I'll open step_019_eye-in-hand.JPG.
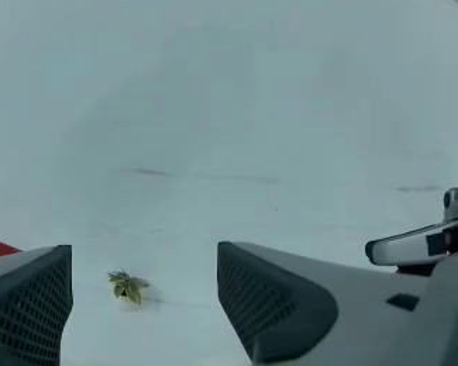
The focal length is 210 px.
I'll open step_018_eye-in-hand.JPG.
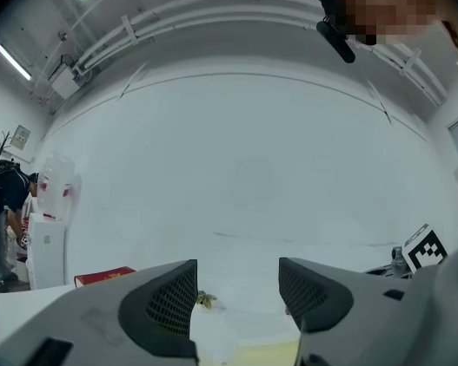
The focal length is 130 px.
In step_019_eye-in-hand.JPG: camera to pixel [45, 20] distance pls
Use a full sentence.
The range from the camera to pixel [45, 20] is 0.337m.

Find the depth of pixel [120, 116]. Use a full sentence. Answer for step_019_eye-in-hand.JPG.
Seen from the camera, pixel [120, 116] lies at a depth of 0.421m.

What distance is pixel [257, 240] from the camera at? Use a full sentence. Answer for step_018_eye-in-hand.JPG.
From where the picture was taken, pixel [257, 240] is about 0.468m away.

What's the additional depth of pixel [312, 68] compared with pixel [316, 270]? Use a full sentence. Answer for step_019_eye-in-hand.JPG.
Pixel [312, 68] is more remote from the camera than pixel [316, 270] by 0.460m.

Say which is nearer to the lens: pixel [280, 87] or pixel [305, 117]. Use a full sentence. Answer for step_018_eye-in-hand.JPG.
The nearer to the camera, of pixel [280, 87] and pixel [305, 117], is pixel [305, 117].

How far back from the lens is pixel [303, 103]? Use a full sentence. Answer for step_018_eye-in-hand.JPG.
The camera sees pixel [303, 103] at a depth of 0.685m.

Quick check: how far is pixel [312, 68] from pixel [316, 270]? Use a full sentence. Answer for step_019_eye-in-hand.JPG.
The Euclidean distance from pixel [312, 68] to pixel [316, 270] measures 0.594m.

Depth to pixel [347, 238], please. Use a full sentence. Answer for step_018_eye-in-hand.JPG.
The depth of pixel [347, 238] is 0.415m.

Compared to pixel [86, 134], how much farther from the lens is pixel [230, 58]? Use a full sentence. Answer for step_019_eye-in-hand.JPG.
Pixel [230, 58] sits deeper in the scene than pixel [86, 134], by 0.075m.

